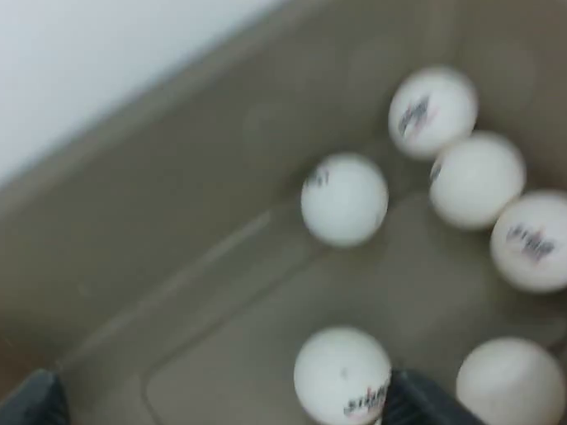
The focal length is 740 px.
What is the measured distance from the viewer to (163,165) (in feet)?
1.020

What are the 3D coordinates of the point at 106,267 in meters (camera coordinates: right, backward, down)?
(-0.079, -0.325, 0.025)

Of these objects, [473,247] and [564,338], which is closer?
[564,338]

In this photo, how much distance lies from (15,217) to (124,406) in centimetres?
10.2

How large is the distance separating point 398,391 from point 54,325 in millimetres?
250

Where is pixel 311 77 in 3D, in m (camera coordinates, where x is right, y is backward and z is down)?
(0.012, -0.336, -0.060)

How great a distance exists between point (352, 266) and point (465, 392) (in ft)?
0.285

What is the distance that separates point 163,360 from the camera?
335 mm

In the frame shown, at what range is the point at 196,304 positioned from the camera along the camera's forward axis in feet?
1.140

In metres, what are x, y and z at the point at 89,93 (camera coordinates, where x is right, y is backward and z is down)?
(-0.078, -0.297, -0.048)

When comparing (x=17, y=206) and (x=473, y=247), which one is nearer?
(x=17, y=206)

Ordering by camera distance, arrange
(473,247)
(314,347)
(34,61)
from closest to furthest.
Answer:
(34,61), (314,347), (473,247)

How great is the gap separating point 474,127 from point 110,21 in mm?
172

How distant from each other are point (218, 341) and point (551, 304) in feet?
0.471

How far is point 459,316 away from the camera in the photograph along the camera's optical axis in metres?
0.331

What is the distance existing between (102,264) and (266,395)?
92 mm

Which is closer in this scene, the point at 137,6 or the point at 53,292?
the point at 137,6

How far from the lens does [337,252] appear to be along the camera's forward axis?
13.93 inches

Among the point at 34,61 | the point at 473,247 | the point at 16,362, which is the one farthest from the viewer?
the point at 473,247

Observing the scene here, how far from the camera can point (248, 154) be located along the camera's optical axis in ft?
1.113

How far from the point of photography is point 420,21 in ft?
1.157

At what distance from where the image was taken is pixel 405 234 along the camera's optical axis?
0.354 m

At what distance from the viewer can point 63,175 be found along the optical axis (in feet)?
0.924
